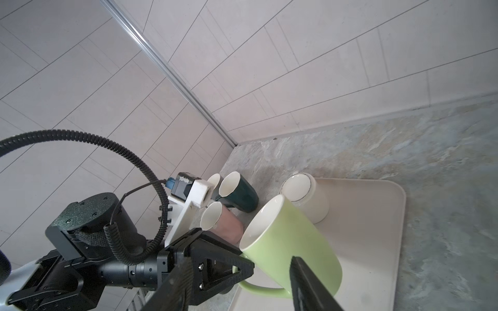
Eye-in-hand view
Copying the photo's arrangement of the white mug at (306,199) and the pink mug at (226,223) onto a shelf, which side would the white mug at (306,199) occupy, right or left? right
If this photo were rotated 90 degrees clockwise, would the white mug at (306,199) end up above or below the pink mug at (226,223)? below
